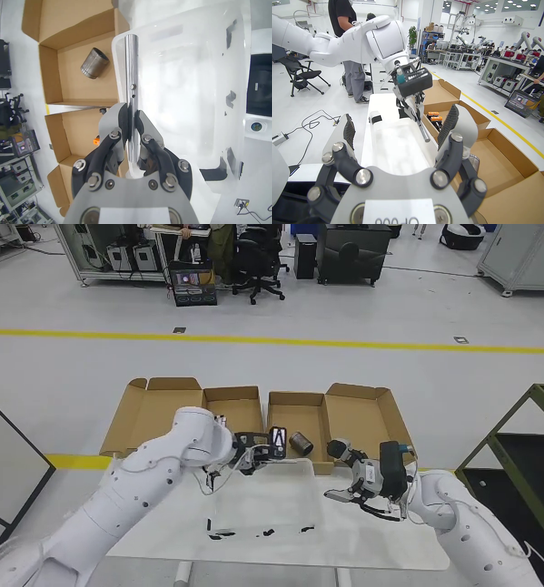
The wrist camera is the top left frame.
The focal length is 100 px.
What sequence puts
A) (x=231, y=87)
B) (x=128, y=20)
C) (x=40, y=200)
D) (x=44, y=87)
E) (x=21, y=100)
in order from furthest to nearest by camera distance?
(x=40, y=200), (x=21, y=100), (x=44, y=87), (x=128, y=20), (x=231, y=87)

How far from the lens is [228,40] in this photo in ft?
0.606

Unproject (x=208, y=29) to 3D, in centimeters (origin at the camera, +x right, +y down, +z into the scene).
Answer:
(16.0, -17.3, 19.5)

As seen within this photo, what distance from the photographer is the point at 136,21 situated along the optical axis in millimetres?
252

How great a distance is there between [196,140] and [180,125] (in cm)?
5.3

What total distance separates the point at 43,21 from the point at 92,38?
0.601 feet

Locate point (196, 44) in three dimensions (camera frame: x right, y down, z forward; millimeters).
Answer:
(140, -147, 210)

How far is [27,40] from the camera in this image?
66.67 inches

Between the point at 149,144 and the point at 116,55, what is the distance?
17.5 cm

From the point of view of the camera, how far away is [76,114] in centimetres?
40.1

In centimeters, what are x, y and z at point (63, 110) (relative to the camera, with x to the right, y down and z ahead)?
(-28.8, -1.1, 42.3)

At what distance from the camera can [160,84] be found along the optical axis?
258mm

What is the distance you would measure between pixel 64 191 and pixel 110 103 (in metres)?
0.452

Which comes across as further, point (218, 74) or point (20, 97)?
point (20, 97)

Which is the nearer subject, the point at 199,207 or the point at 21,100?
the point at 199,207

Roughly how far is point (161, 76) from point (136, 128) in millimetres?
179

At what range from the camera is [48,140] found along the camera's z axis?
1985 millimetres

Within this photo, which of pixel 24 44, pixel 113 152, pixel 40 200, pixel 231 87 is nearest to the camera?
pixel 113 152

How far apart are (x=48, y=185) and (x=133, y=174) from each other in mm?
3424

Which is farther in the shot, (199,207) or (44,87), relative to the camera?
(44,87)

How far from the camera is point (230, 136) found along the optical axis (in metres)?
0.222

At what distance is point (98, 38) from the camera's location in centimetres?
30.0

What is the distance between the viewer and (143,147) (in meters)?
0.086
